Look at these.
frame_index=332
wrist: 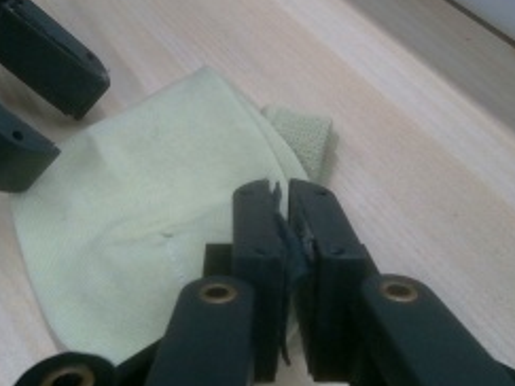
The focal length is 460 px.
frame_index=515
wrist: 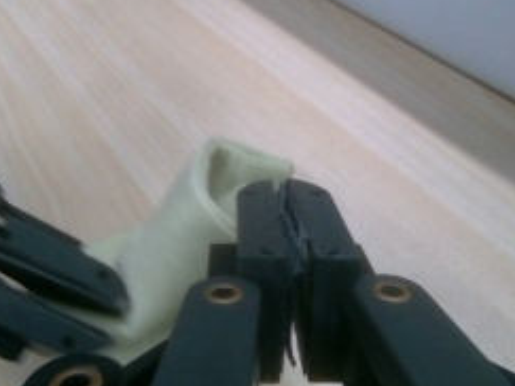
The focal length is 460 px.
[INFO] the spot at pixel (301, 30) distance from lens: 23.4 cm
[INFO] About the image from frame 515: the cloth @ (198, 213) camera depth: 11.0 cm
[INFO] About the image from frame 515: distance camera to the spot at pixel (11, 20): 28.7 cm
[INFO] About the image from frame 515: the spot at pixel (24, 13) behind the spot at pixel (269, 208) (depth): 20.2 cm
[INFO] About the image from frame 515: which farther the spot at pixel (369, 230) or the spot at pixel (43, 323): The spot at pixel (369, 230)
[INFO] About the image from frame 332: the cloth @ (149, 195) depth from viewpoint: 12.8 cm
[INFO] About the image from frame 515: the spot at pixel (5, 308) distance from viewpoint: 10.6 cm
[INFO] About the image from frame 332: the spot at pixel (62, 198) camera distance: 14.1 cm
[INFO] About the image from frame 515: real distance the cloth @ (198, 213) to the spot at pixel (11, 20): 25.6 cm
